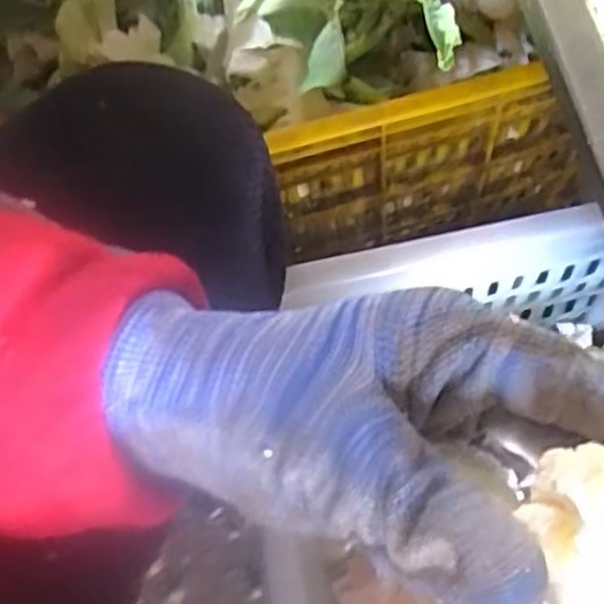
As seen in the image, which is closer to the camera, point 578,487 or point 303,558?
point 578,487

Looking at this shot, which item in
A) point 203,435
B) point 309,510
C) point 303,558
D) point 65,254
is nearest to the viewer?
point 309,510

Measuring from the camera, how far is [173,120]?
0.38 meters

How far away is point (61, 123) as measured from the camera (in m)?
0.38

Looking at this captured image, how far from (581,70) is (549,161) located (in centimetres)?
36.7

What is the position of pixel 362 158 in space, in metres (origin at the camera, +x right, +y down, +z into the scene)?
(0.042, -0.098, 0.547)

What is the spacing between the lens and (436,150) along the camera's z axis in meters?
0.57

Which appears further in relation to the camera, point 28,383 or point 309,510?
point 28,383

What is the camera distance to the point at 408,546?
17.7 centimetres

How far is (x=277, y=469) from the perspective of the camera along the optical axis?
0.647ft

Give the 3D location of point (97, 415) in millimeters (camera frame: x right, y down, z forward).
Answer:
(-51, 28, 222)

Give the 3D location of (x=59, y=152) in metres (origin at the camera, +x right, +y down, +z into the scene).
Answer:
(-0.107, -0.068, 0.382)

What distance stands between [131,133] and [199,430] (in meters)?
0.21

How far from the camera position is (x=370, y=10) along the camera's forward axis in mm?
572

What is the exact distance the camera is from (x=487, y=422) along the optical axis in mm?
221

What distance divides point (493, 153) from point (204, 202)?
0.28 metres

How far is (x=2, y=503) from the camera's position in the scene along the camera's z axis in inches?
9.21

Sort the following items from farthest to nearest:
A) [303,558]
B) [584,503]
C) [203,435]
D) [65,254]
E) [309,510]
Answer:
[303,558] → [65,254] → [203,435] → [309,510] → [584,503]

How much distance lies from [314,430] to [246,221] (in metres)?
0.22

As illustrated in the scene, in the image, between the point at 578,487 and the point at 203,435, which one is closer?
the point at 578,487

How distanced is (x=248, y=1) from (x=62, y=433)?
0.39 meters

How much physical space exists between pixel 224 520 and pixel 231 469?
1.629 feet

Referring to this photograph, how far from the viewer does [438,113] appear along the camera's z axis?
1.643ft
